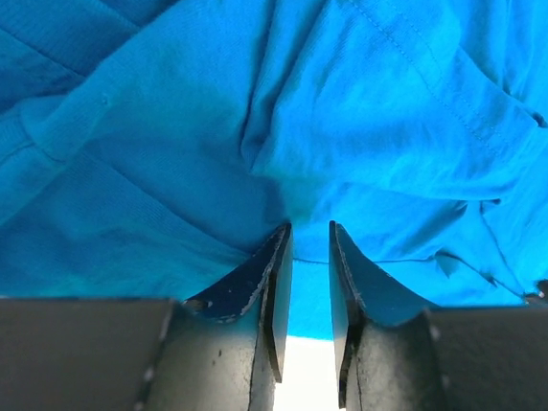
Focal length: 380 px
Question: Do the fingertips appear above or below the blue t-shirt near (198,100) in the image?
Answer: Below.

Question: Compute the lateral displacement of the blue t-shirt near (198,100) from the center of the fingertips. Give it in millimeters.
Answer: 25 millimeters to the left.

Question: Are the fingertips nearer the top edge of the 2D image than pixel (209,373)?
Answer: Yes.

